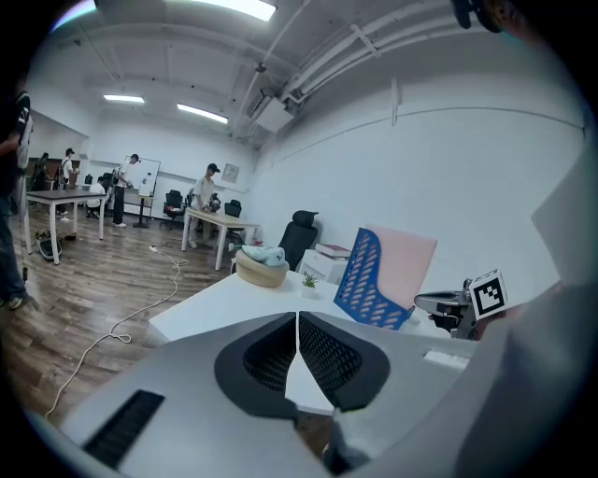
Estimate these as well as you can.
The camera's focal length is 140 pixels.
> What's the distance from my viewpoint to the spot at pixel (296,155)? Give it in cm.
216.8
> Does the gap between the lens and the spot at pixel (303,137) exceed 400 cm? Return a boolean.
False
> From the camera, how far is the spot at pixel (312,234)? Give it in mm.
1278
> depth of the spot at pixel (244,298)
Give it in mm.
416
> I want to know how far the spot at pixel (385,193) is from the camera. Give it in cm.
95.0
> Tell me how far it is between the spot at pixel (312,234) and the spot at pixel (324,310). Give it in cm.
86.0
